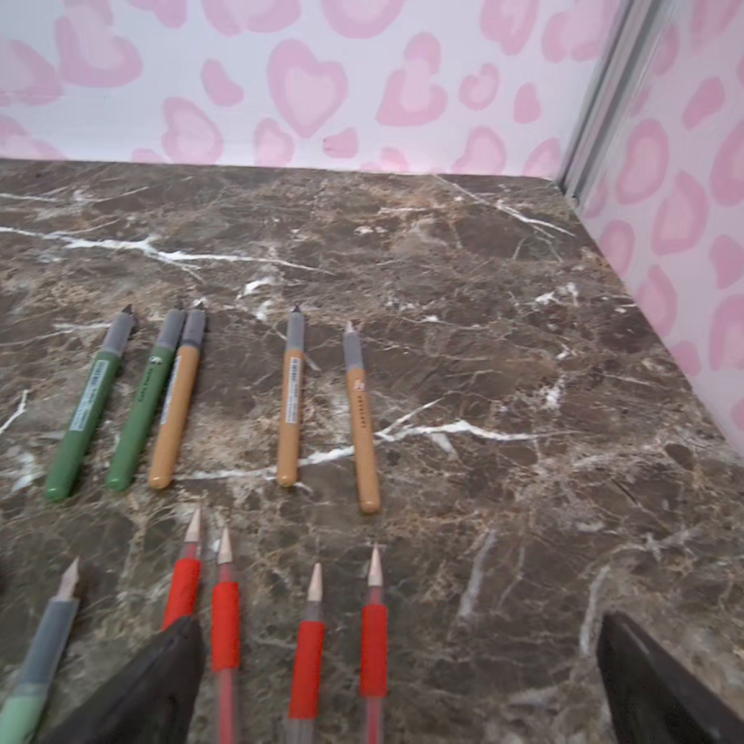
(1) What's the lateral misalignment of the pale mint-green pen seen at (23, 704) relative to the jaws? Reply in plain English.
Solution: The side offset from the fingertips to the pale mint-green pen seen at (23, 704) works out to 13.4 cm left.
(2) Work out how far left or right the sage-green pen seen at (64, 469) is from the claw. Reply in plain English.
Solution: Seen from the wrist camera, the sage-green pen seen at (64, 469) is offset from the fingertips by 15.7 cm left.
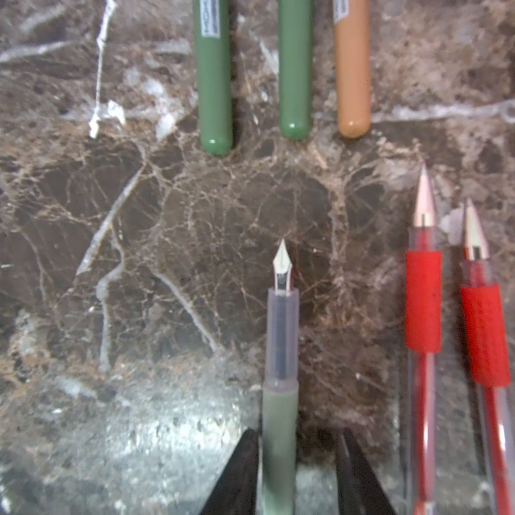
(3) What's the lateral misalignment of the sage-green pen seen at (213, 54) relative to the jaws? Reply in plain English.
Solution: The side offset from the fingertips to the sage-green pen seen at (213, 54) works out to 2.4 cm left.
